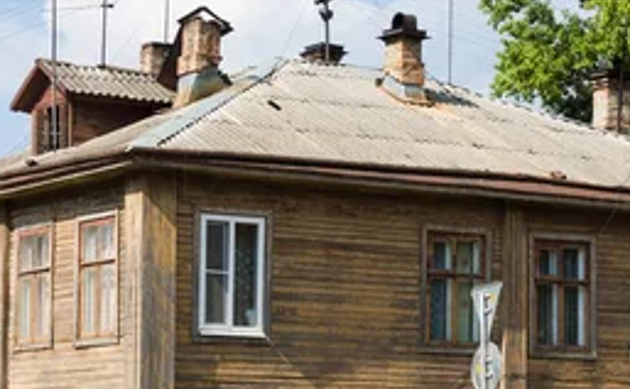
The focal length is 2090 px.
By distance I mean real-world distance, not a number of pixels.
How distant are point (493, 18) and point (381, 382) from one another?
23.3 m

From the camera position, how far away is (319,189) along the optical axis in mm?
30730

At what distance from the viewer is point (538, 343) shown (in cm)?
3235

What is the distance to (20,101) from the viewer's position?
36499mm

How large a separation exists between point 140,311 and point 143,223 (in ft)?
4.10

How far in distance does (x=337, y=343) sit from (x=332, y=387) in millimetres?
654

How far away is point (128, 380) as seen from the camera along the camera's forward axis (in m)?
29.4

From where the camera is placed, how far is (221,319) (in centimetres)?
2988

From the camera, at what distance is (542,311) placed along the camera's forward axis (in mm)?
32590

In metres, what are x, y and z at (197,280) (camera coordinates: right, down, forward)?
(-1.67, 1.22, 29.81)

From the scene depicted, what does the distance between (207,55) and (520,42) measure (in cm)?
1763

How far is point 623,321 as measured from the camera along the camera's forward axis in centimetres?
3323

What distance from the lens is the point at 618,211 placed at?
3329cm

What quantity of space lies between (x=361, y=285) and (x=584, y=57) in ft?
67.6

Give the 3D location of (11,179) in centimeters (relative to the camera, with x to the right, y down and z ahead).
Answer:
(-466, -22, 3226)

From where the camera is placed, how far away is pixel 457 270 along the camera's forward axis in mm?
31842

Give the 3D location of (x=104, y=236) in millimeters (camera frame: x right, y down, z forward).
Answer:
(-3105, 616, 30920)

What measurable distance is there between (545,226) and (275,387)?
5431 millimetres
